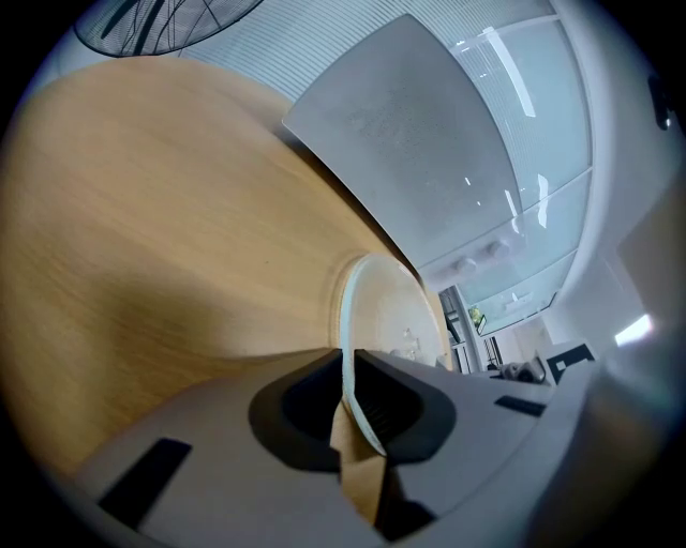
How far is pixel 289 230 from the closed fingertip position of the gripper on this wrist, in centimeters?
11.1

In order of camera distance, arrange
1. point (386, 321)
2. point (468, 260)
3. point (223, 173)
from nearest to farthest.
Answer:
point (223, 173), point (386, 321), point (468, 260)

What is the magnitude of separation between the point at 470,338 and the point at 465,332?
0.09m

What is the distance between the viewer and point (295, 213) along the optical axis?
5.99 inches

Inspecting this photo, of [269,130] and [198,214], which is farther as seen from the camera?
[269,130]

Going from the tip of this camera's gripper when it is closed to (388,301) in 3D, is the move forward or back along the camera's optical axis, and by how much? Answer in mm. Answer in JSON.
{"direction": "forward", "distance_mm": 69}

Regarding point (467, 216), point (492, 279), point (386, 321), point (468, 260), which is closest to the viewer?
point (386, 321)

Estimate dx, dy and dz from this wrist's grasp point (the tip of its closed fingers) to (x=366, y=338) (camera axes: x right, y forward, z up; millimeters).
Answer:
(11, 28, -5)

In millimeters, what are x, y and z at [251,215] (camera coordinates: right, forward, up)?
(-73, 113, 46)

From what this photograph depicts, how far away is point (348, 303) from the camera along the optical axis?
14.4 cm

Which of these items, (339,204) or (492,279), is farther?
(492,279)

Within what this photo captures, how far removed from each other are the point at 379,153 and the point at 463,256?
0.25m

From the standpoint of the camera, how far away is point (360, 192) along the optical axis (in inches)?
9.40

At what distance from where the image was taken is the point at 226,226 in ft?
0.31

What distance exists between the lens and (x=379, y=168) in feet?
0.69

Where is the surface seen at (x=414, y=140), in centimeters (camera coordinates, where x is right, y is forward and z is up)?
(9.4, 17.3, 18.1)

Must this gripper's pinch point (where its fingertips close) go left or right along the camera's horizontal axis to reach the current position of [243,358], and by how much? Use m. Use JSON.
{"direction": "left", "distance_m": 0.061}

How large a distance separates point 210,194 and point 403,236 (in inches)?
10.97

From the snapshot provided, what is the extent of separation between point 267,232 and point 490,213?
13.14 inches

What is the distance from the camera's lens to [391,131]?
17.0cm

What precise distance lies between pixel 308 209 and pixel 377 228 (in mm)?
174

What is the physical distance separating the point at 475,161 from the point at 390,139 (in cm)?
13.0

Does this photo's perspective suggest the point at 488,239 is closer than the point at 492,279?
Yes

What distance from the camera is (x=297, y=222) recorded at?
149mm

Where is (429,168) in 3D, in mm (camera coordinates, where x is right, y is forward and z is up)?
(122, 195, 153)

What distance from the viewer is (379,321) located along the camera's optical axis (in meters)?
0.15

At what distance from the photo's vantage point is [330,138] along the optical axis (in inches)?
7.39
